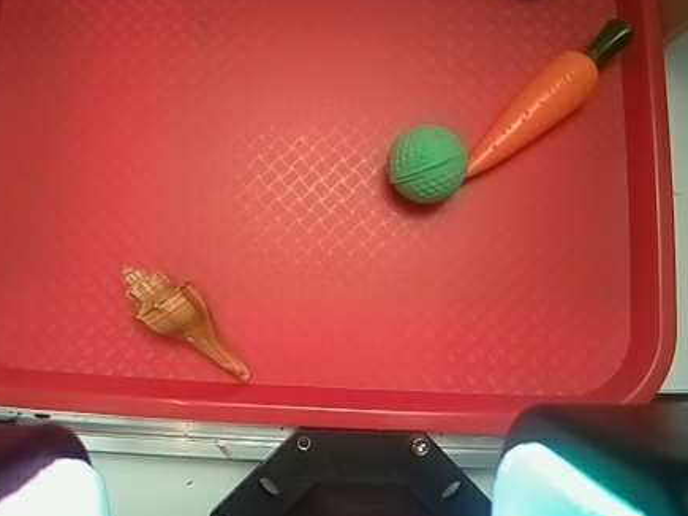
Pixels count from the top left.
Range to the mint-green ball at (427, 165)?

Depth: 28.1 cm.

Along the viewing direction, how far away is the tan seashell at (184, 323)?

Depth: 27.3 cm.

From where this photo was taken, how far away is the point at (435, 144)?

I'd say 28.3 cm.

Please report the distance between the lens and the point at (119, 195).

Close to 28.9 cm.

